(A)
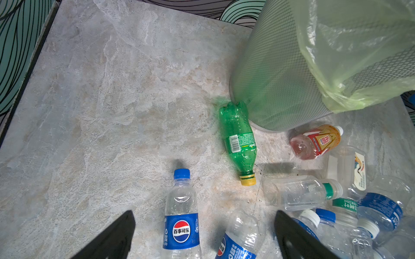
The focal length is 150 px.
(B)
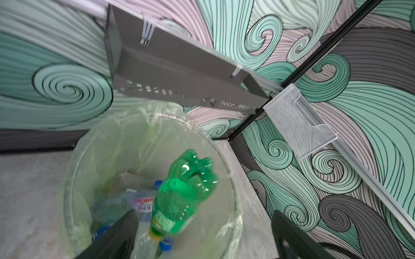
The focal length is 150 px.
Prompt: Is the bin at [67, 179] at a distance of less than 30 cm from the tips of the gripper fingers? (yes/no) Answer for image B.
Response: Yes

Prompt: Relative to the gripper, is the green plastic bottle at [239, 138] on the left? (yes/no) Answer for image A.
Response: No

